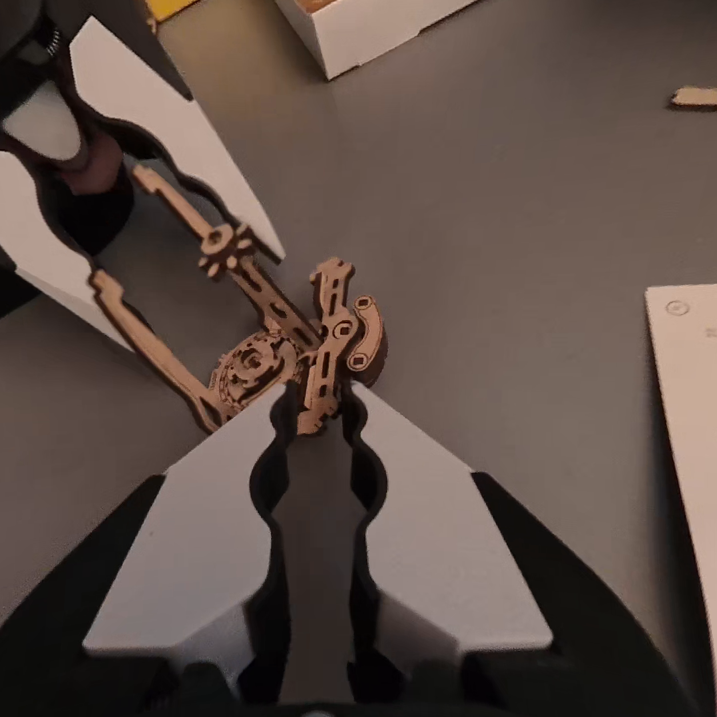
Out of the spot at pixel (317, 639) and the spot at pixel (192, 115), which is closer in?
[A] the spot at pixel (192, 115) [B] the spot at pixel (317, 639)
[B] the spot at pixel (317, 639)
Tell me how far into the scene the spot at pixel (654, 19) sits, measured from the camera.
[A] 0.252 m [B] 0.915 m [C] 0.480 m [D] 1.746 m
[A] 0.252 m
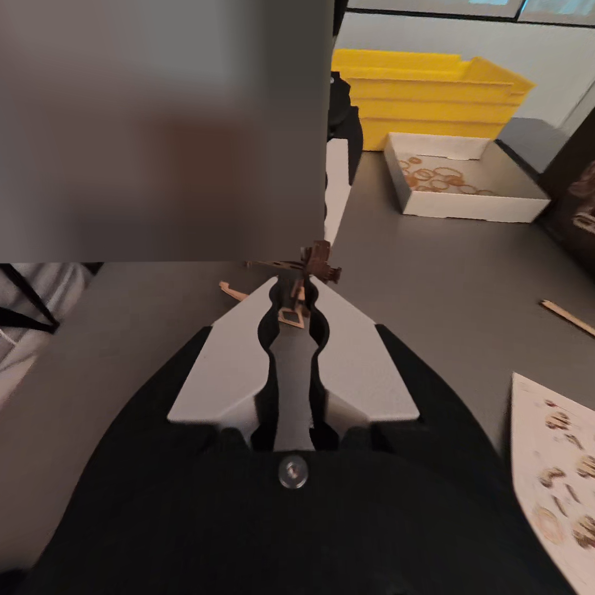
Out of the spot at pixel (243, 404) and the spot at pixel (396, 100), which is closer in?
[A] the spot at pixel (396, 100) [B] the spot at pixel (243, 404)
[B] the spot at pixel (243, 404)
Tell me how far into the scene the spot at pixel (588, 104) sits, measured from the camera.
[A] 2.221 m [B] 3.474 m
[A] 2.221 m
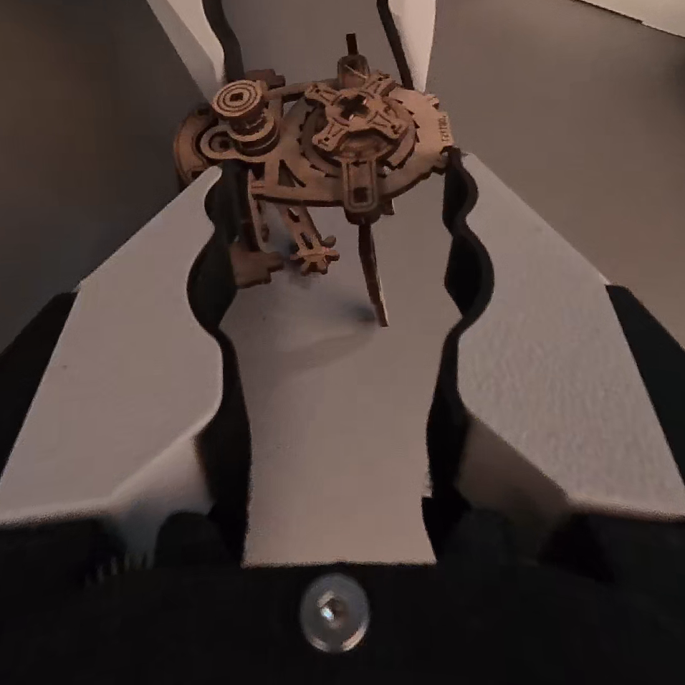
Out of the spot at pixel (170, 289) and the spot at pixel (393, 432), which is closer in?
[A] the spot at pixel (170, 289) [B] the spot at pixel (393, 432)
[A] the spot at pixel (170, 289)
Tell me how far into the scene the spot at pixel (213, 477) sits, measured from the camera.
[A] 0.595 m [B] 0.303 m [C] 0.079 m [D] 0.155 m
[C] 0.079 m
